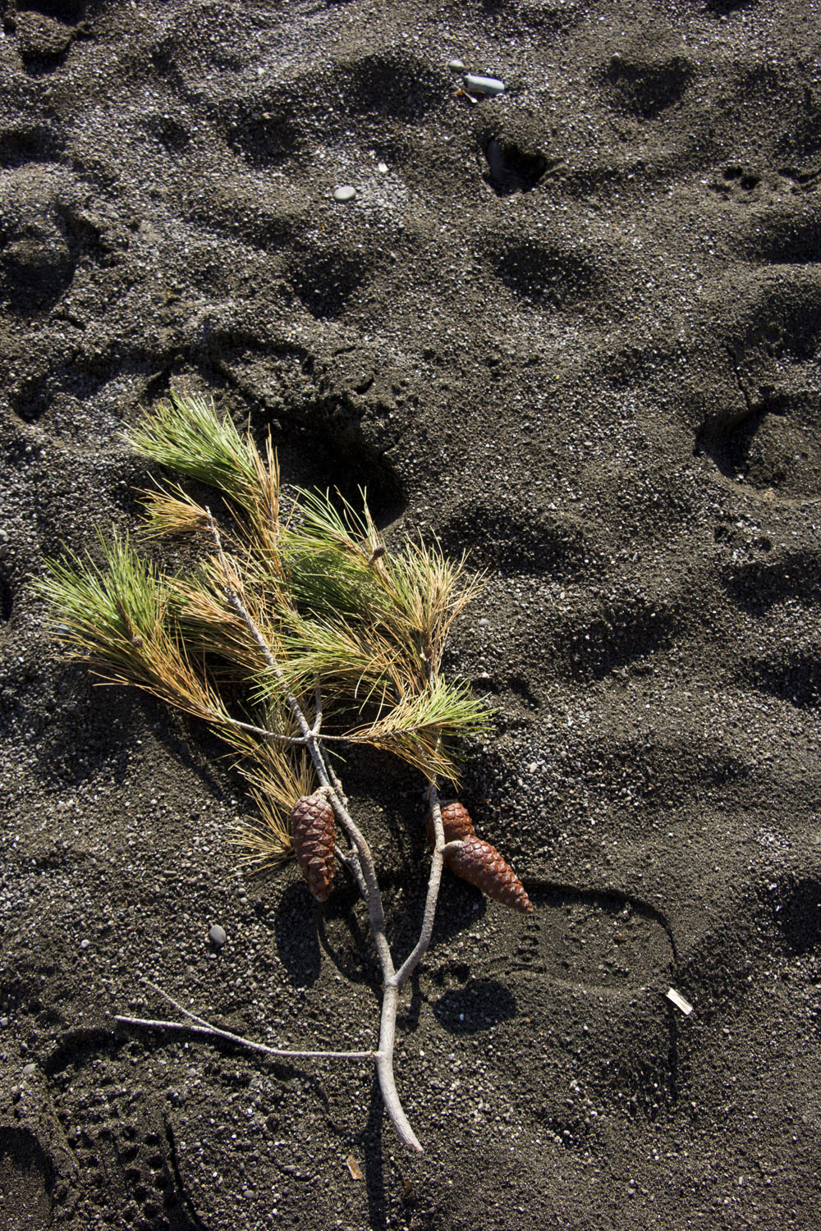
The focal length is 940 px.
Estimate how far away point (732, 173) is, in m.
0.92
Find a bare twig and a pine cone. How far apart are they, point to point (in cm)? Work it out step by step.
Bare twig: pixel (228, 1036), depth ≈ 69.2 cm
Pine cone: pixel (314, 844), depth ≈ 68.0 cm
Offset across the image ≈ 15.7 cm
Depth offset = 69.2 - 68.0 = 1.2 cm
Total distance = √(offset across the image² + depth offset²) = √(15.7² + 1.2²) = 15.7 cm
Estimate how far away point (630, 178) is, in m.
0.91
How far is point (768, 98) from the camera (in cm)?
93.1
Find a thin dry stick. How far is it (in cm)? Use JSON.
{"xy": [362, 878], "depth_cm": 71.3}
